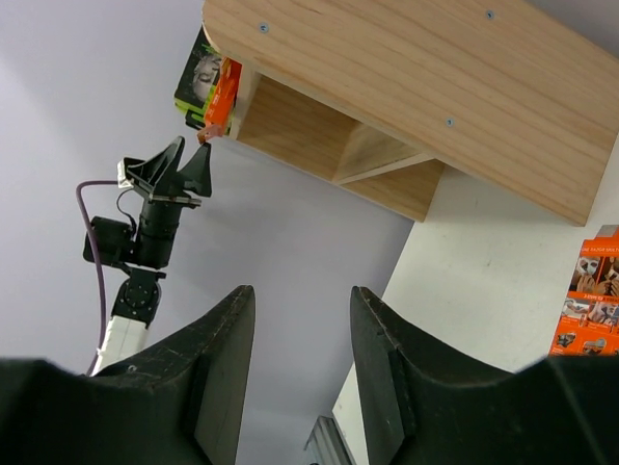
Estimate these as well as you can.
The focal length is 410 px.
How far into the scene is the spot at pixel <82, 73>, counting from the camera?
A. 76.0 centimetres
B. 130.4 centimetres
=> A
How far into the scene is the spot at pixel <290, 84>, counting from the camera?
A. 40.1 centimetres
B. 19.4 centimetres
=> A
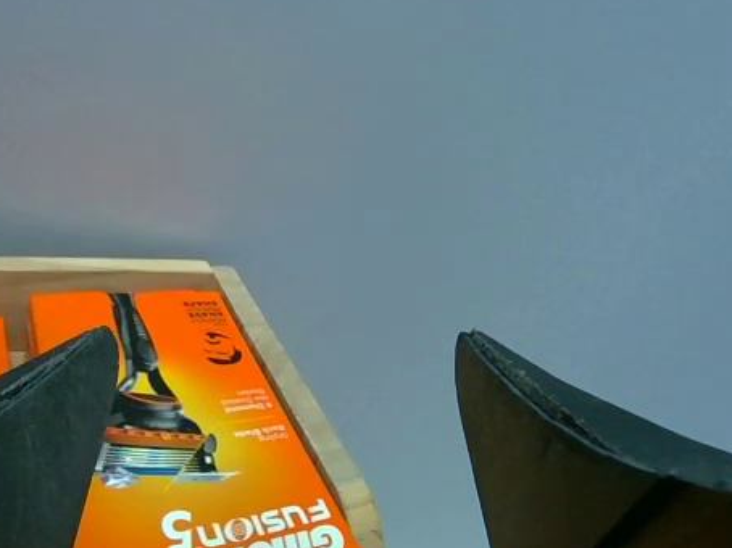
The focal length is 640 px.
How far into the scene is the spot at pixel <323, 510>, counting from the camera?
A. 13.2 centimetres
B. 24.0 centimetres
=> B
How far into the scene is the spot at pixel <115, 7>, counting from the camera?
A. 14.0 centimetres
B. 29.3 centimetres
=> B
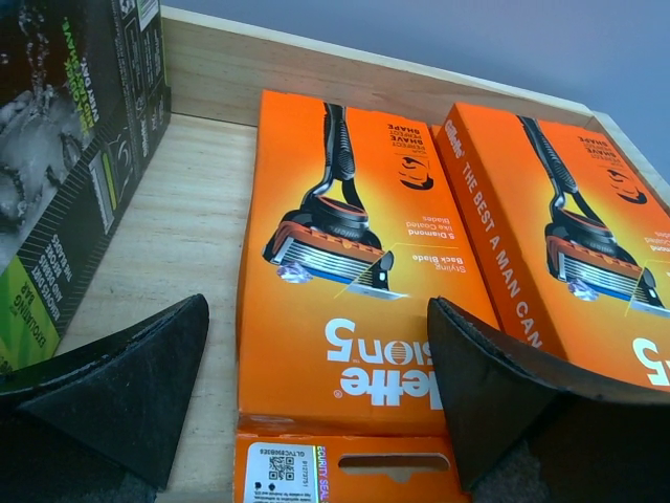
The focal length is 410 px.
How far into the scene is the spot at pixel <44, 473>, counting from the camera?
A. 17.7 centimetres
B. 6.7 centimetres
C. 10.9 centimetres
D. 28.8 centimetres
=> B
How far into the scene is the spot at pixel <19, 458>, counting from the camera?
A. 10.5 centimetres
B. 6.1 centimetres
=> B
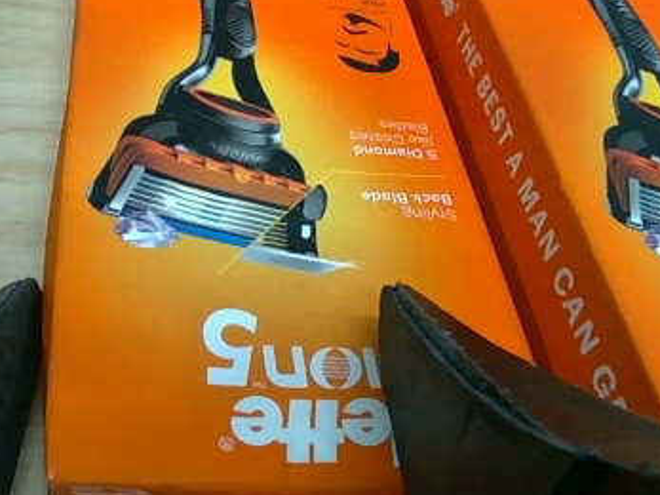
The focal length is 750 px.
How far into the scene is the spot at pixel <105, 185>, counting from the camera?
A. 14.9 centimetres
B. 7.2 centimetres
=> A
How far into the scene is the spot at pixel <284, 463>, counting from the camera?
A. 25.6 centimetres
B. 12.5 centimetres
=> B
